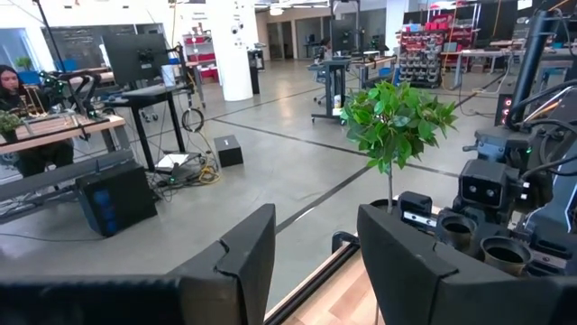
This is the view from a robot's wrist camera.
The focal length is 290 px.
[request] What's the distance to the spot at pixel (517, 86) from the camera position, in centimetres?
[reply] ~101.9 cm.
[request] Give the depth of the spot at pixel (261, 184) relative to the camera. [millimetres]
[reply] ~2974 mm.
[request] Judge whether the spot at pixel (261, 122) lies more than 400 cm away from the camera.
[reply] Yes.
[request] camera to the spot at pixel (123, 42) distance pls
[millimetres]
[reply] ~2638 mm.
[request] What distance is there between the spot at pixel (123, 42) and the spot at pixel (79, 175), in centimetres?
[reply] ~124.9 cm.
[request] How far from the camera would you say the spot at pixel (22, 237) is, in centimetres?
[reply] ~241.7 cm.
